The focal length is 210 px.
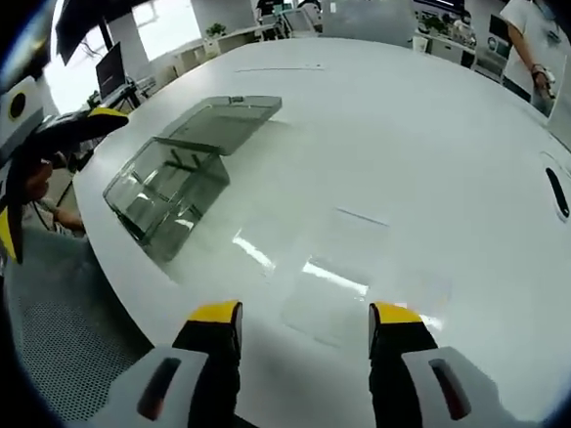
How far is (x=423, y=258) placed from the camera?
0.138 m

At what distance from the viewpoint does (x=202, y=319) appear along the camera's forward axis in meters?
0.079

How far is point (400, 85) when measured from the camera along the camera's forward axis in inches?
12.65

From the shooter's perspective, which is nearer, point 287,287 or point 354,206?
point 287,287

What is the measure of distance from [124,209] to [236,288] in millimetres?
228

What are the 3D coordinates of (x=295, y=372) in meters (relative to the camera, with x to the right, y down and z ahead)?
(0.005, 0.110, 0.112)

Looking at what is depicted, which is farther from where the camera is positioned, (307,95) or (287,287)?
(307,95)

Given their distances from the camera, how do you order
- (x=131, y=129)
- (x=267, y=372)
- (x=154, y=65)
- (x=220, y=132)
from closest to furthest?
(x=267, y=372) < (x=220, y=132) < (x=131, y=129) < (x=154, y=65)

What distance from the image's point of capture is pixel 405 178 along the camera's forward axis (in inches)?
7.32

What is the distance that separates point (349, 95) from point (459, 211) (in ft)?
0.867

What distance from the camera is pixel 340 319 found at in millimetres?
128

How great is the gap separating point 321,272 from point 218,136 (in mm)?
212

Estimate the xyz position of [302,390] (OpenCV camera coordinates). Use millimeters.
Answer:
(9, 121, 103)

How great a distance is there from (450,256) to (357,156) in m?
0.143

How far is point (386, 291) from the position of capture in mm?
132

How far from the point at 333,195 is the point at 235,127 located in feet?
0.554

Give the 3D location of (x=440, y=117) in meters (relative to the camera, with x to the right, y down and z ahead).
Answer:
(0.254, -0.161, 0.243)

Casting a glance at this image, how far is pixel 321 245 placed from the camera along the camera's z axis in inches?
6.45

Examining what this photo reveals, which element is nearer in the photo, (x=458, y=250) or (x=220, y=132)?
(x=458, y=250)

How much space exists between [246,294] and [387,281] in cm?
10.9

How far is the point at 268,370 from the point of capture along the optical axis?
115mm

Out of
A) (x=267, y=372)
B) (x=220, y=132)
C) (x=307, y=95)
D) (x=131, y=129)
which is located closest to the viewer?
(x=267, y=372)

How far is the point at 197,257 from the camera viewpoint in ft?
0.585
